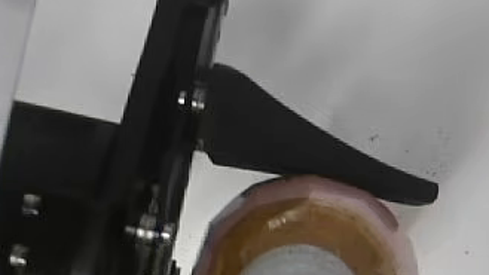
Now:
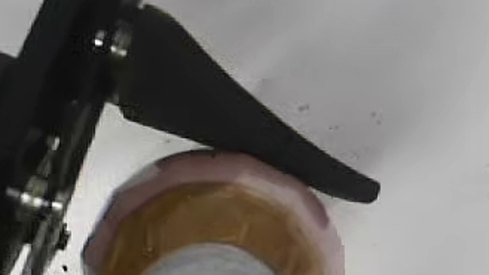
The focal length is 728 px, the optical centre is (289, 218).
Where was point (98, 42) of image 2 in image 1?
[182, 100]
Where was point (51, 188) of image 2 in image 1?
[159, 222]
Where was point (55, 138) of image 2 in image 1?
[158, 185]
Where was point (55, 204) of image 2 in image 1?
[164, 234]
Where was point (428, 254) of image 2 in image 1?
out of view
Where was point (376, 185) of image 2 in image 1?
[435, 185]
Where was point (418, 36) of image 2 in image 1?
[470, 53]
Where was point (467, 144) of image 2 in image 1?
out of view
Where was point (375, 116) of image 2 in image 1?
[441, 133]
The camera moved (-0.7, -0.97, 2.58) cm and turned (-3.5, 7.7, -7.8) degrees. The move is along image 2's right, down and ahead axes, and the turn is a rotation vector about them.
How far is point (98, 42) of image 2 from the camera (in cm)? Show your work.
In image 1: (182, 100)
Lens distortion: small
Without the rotation = (182, 100) rotated by (3.5, -7.7, 7.8) degrees = (99, 29)
Disparity in y = 29 - 42 = -13 px
Pixels from centre = 29 - 218 = -189 px
Depth = (focal length * move down - pixels from centre * move ahead) / disparity = (728 * (-0.97) - (-189) * 2.58) / (-13) = (-706.16 - (-487.62)) / (-13) = -218.54 / (-13) = 16.8 cm
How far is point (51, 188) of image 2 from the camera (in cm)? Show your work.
In image 1: (159, 222)
Lens distortion: small
Without the rotation = (159, 222) rotated by (3.5, -7.7, 7.8) degrees = (59, 152)
Disparity in y = 152 - 188 = -36 px
Pixels from centre = 152 - 218 = -66 px
Depth = (focal length * move down - pixels from centre * move ahead) / disparity = (728 * (-0.97) - (-66) * 2.58) / (-36) = (-706.16 - (-170.28)) / (-36) = -535.88 / (-36) = 14.9 cm
